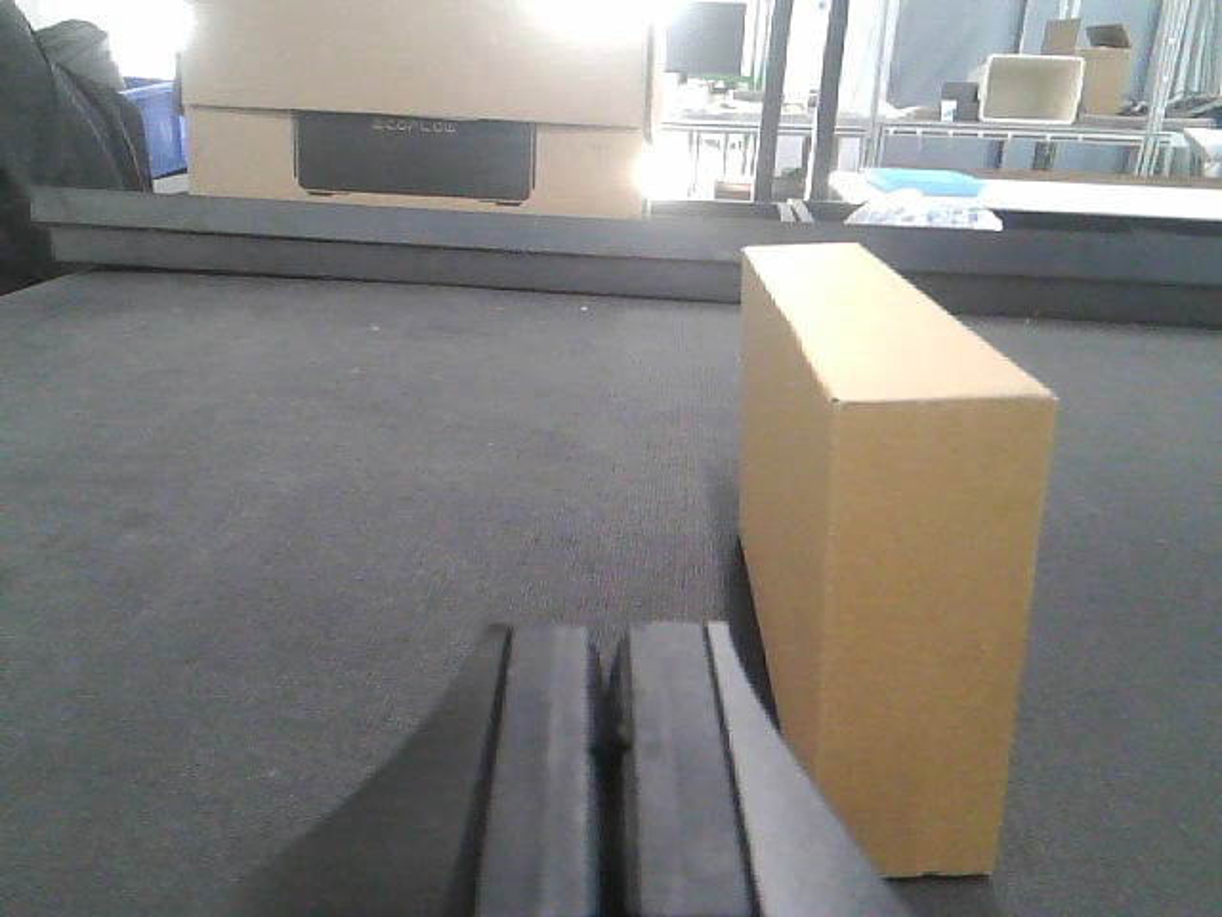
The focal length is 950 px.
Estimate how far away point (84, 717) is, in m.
0.35
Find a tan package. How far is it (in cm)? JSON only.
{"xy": [898, 440], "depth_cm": 24.3}
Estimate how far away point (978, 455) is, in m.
0.24
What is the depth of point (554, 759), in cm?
8.5
